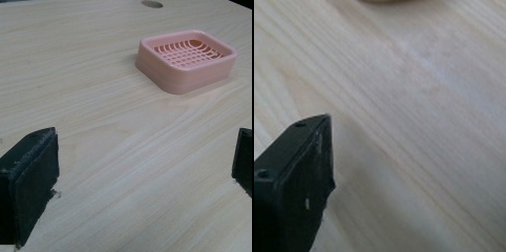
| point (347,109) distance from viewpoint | 121 millimeters |
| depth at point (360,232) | 107 millimeters |
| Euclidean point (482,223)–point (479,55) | 60 millimeters |
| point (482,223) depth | 103 millimeters |
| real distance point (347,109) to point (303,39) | 37 millimeters |
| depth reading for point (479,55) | 122 millimeters |
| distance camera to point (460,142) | 112 millimeters |
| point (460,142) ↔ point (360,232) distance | 44 millimeters |
